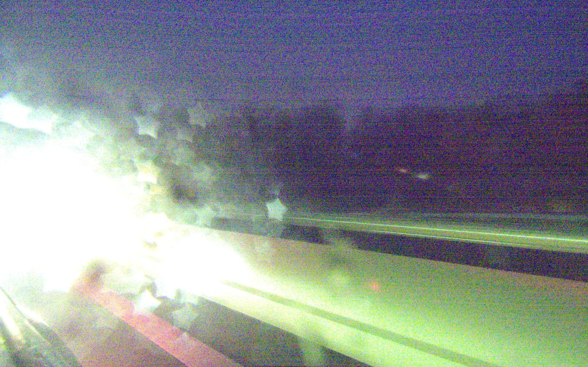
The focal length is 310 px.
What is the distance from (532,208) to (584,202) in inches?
133

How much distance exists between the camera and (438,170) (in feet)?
120

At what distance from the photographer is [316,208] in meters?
39.8

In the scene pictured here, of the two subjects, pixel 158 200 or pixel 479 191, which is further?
pixel 158 200

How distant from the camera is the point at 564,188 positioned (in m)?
26.0

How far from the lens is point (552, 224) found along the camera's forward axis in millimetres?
21978

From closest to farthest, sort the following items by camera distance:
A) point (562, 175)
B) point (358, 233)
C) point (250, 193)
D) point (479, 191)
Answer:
point (358, 233), point (479, 191), point (562, 175), point (250, 193)

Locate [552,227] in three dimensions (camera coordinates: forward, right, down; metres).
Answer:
(21.93, 18.84, 3.16)

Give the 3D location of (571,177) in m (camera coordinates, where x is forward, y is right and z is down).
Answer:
(30.18, 27.88, -0.48)

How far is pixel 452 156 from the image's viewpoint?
3644cm

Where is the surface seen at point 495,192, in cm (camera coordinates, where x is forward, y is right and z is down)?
(2814, 1896, 93)

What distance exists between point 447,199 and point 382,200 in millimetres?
8178

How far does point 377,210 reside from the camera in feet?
102

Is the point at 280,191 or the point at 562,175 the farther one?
the point at 280,191

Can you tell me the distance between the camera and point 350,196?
3900cm

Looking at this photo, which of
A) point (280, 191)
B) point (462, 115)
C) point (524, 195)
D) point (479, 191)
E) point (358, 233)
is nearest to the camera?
point (358, 233)

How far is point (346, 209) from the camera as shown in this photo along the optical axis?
37224 mm

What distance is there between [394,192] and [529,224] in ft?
46.9

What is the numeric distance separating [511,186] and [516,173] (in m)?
2.50

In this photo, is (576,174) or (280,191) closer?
(576,174)

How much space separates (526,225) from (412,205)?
8881 mm

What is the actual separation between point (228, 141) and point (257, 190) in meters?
26.0

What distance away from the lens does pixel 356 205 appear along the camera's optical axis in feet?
121
